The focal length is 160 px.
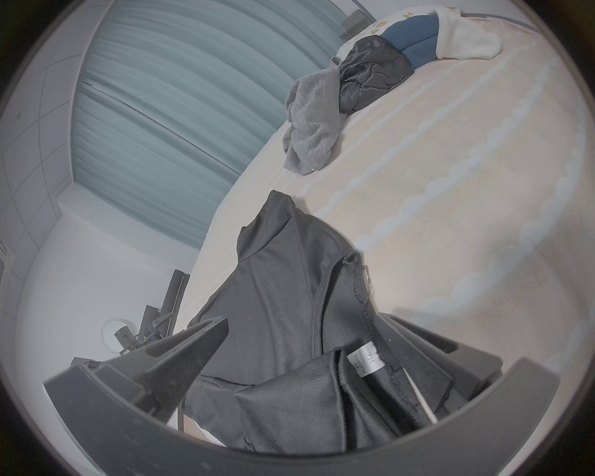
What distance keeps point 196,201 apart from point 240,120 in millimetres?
1100

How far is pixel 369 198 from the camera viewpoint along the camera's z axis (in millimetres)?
159

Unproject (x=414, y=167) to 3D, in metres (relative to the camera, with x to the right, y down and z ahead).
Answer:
(0.115, -0.070, 0.128)

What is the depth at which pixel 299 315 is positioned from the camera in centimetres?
15.7

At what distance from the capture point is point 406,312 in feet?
0.30

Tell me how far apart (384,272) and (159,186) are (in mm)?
2376

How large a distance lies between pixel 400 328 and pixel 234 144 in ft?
5.53

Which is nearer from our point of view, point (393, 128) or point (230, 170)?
point (393, 128)

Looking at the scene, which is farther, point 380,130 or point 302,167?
point 302,167

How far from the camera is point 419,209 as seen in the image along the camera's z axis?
0.11 metres

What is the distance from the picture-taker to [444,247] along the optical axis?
87 mm

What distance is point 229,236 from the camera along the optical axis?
54.6 centimetres

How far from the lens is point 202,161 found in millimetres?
1418

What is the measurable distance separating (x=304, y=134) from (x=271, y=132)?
4.270 feet

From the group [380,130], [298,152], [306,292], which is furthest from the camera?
[298,152]

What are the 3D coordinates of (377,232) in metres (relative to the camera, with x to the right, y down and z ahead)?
(0.072, -0.005, 0.135)

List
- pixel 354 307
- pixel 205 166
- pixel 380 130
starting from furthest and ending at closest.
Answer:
1. pixel 205 166
2. pixel 380 130
3. pixel 354 307

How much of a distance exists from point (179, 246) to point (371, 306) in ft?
9.34

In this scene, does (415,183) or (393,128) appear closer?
(415,183)

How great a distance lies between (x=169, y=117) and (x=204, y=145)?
1.566ft

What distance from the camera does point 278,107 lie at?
1.12 metres

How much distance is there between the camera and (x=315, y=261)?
6.54 inches

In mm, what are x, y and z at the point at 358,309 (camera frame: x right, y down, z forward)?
(49, 56, 117)
